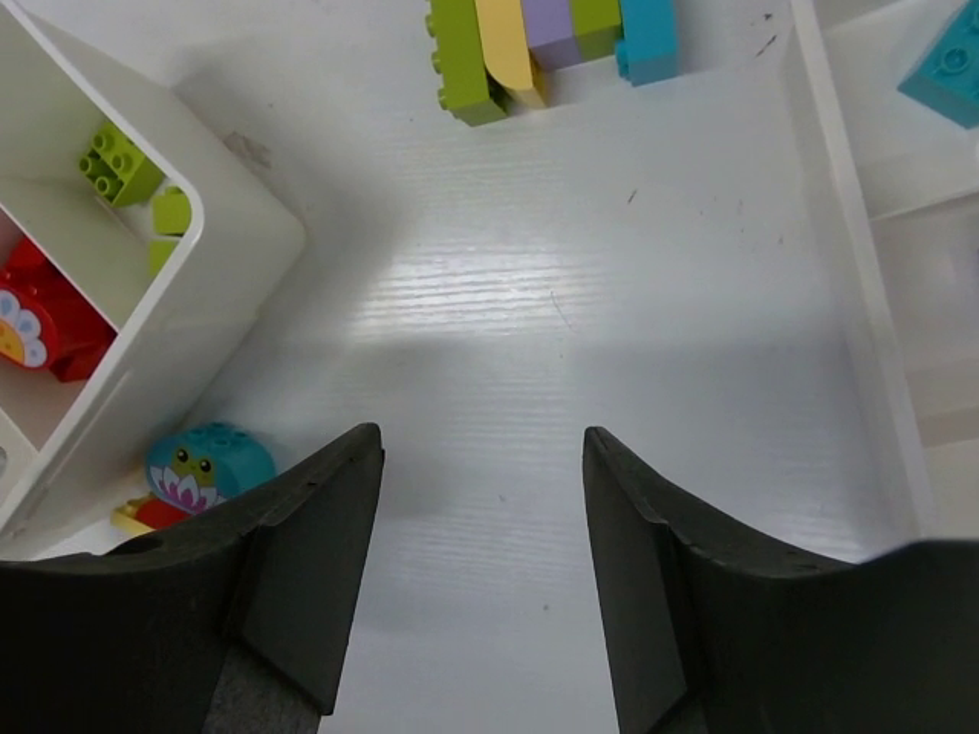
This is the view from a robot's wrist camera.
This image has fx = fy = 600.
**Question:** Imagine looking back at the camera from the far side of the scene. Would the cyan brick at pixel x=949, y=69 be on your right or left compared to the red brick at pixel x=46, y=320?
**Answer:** left

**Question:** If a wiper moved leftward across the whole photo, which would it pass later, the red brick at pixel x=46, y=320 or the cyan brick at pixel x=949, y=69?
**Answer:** the red brick

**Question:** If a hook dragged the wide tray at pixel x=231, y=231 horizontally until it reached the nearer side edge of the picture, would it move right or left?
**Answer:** left

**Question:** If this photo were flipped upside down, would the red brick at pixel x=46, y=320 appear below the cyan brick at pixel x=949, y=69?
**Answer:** no

